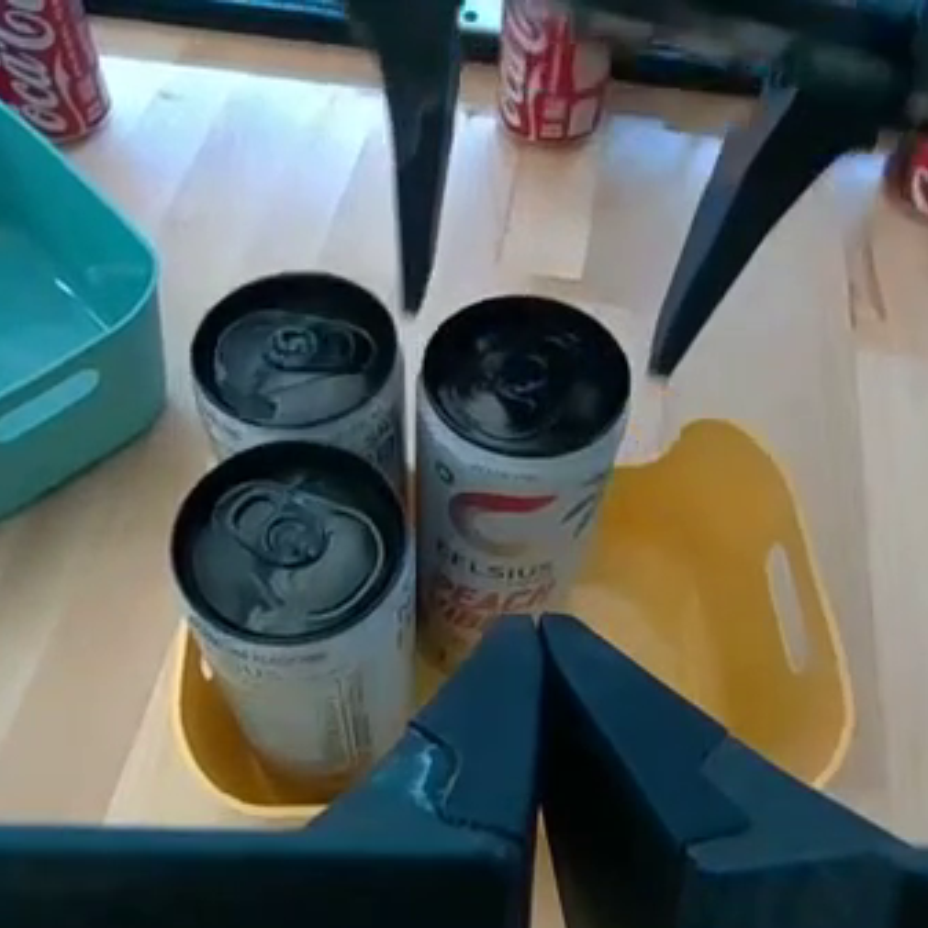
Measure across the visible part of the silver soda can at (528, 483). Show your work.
Real span ≈ 5.1 cm
Edges: (419, 483), (607, 483)
Span in the image = 607 − 419 = 188 px
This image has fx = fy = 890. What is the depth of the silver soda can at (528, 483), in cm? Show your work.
Distance = focal length × real span / span in the image = 890 × 5.1 / 188 = 24.1 cm
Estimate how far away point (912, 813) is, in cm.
32.9
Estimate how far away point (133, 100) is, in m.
0.559
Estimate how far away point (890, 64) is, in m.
0.192
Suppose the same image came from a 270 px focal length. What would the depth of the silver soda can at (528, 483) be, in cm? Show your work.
Distance = focal length × real span / span in the image = 270 × 5.1 / 188 = 7.3 cm
